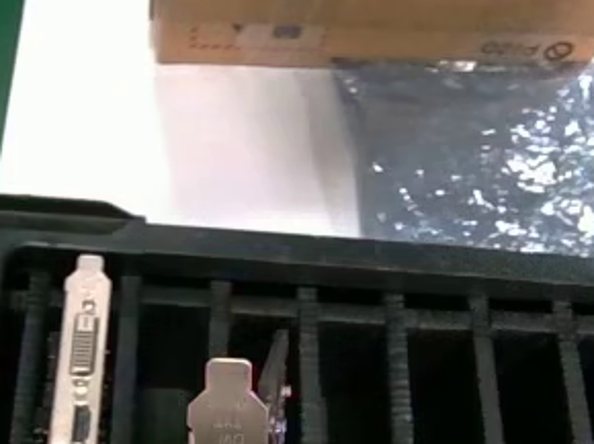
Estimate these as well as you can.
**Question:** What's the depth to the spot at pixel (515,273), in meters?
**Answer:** 0.370 m

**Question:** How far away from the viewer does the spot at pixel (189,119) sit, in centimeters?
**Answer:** 54.4 cm

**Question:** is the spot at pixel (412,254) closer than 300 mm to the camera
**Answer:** No

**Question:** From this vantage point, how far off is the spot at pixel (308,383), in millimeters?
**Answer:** 350 mm

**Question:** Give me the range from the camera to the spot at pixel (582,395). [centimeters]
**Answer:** 37.5 cm

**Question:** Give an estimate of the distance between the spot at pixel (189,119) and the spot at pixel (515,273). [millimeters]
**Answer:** 259 mm

